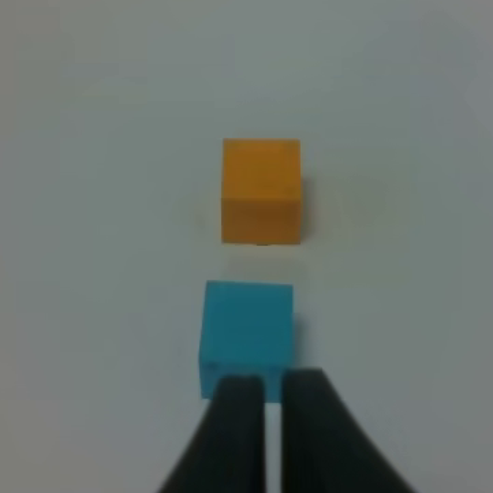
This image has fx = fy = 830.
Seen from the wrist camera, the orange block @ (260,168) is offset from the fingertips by 2cm right.
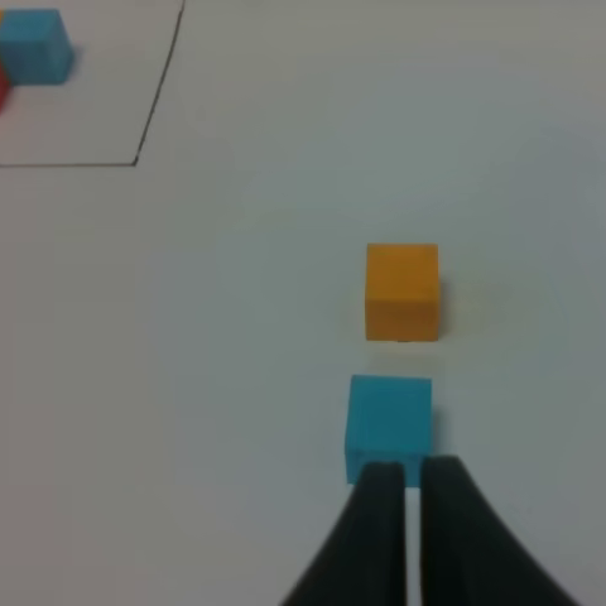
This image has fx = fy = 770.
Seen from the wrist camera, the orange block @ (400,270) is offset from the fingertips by 2cm right.
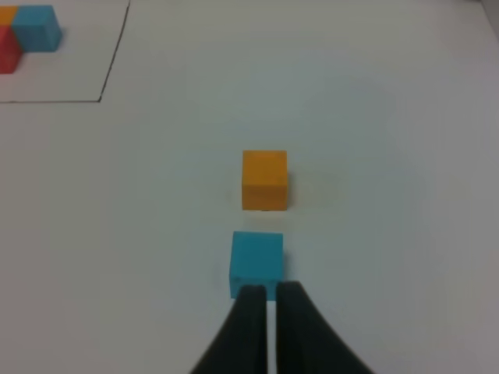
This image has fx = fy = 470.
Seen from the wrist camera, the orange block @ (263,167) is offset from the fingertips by 2cm right.
